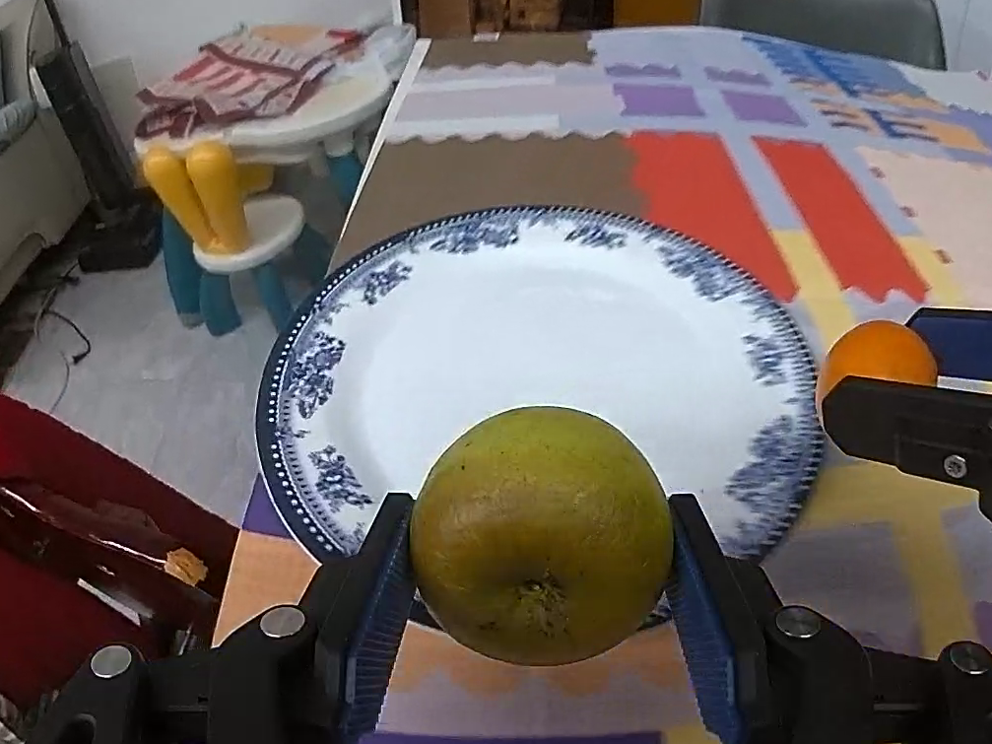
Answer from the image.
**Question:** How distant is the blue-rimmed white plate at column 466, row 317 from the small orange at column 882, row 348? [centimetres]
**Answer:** 17.4

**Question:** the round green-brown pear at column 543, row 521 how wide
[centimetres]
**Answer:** 4.6

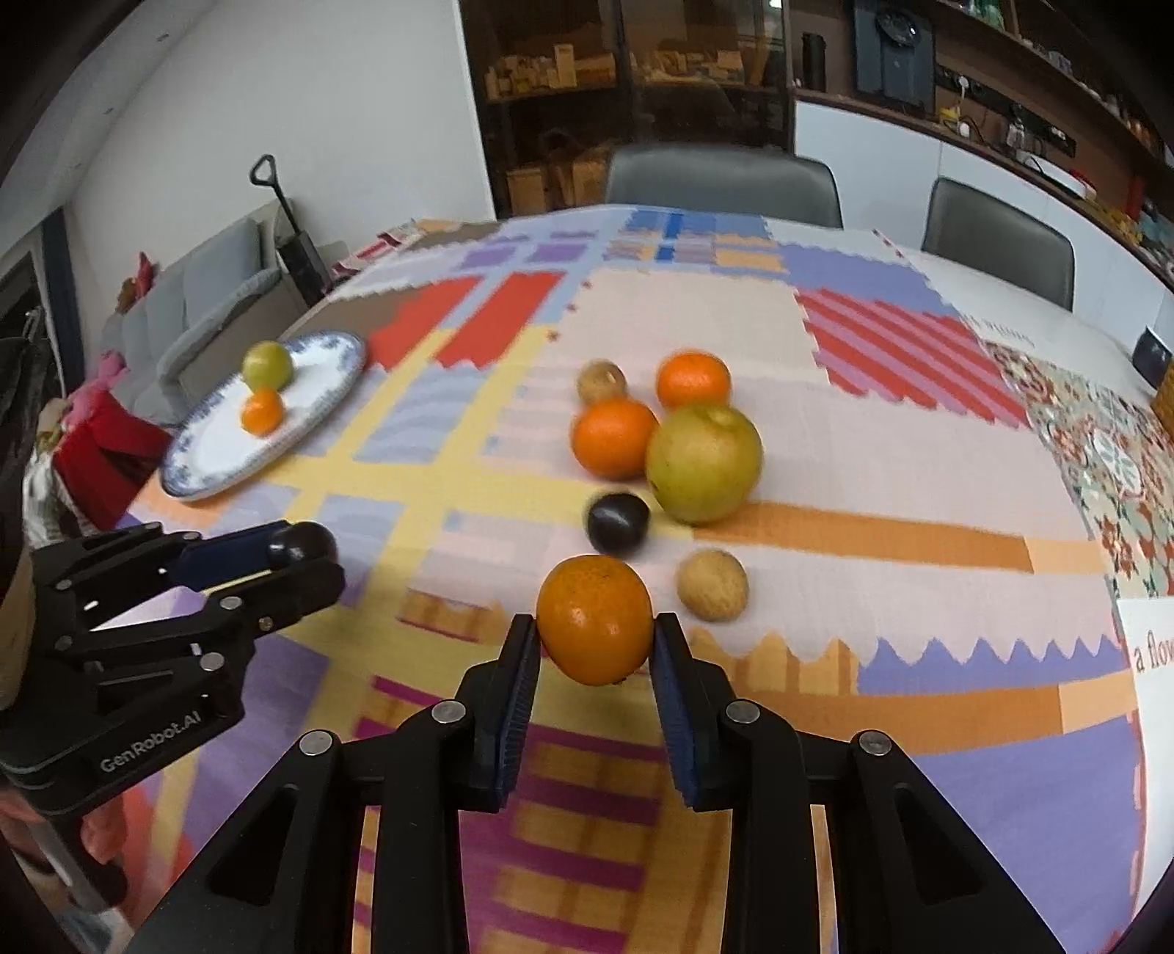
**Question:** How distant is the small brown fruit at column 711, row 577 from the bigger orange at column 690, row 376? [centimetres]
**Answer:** 10.8

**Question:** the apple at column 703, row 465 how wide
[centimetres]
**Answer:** 4.5

